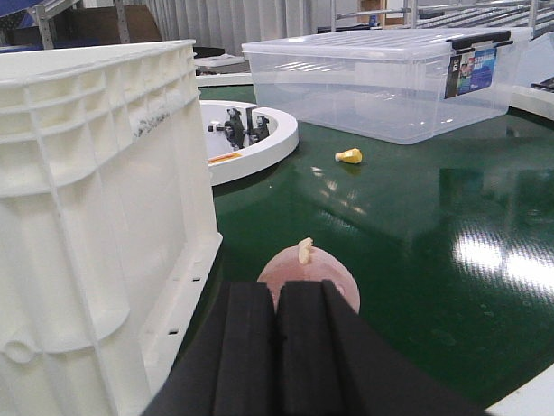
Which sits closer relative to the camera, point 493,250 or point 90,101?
point 90,101

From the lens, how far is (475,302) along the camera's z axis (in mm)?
385

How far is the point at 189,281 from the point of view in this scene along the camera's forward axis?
42.3 cm

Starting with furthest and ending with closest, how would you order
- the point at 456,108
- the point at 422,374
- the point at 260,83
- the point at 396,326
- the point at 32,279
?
the point at 260,83 → the point at 456,108 → the point at 396,326 → the point at 32,279 → the point at 422,374

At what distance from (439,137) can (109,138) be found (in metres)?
0.700

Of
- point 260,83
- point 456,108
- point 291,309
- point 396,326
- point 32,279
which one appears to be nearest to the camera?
point 291,309

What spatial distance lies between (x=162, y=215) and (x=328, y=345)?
30.9cm

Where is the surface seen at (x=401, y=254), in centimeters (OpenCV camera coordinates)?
(12.7, 4.8, 46.4)

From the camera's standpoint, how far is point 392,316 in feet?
1.236

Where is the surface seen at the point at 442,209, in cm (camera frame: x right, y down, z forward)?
(20.3, 0.2, 55.5)

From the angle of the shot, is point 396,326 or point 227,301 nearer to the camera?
point 227,301

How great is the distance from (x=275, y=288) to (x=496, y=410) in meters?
0.161

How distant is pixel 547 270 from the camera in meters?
0.426

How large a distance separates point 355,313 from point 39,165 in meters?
0.183

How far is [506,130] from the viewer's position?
84.0 cm

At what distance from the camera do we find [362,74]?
34.34 inches

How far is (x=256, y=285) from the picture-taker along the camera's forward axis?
113 mm

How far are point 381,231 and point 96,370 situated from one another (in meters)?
0.343

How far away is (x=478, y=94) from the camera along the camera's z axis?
891 millimetres

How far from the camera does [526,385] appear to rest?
0.990 feet

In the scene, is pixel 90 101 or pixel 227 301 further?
pixel 90 101

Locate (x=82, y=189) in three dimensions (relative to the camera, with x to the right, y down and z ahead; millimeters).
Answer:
(-103, -10, 240)

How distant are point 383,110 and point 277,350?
82.3cm
